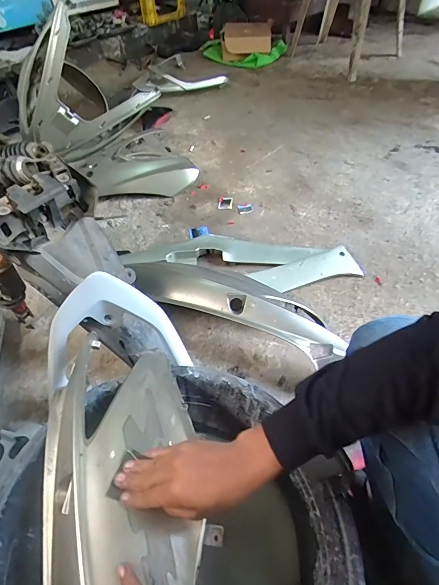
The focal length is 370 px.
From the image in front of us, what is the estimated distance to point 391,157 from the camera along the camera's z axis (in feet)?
4.59

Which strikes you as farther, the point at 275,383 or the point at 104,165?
the point at 104,165

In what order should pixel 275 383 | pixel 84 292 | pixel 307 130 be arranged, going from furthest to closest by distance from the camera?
pixel 307 130 → pixel 275 383 → pixel 84 292

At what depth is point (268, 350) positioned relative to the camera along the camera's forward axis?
910 mm

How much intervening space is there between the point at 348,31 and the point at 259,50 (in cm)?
51.6

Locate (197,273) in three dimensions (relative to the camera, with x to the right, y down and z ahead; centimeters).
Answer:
(-5.3, -4.6, 89.0)

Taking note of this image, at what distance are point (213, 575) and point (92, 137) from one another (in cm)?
135.8

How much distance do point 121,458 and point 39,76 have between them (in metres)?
1.30

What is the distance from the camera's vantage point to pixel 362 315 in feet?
3.14

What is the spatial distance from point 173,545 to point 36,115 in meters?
1.37

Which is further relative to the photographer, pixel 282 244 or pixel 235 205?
pixel 235 205

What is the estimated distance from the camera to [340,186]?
129.6 centimetres

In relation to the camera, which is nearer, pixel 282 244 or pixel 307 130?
pixel 282 244

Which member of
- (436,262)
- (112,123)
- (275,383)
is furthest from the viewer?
(112,123)

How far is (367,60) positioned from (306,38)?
39.2 cm

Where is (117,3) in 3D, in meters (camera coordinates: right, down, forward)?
(-0.571, -1.612, 2.056)

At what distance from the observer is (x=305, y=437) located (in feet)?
1.25

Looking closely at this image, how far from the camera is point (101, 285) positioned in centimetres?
67.6

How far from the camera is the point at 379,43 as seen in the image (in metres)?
2.19

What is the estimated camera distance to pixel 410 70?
2011mm

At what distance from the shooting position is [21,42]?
1931mm

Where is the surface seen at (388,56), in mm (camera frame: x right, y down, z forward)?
(999, -1392, 2173)

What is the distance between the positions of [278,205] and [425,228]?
0.46 meters
